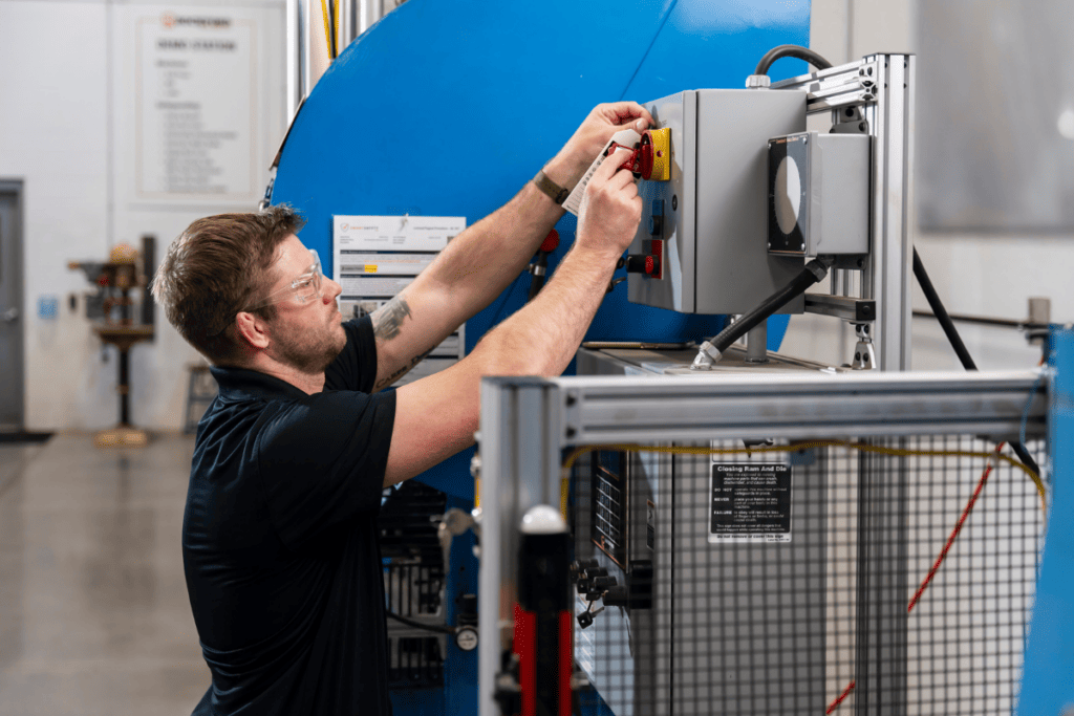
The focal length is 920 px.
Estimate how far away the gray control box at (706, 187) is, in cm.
140.9
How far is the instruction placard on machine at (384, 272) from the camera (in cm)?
176.3
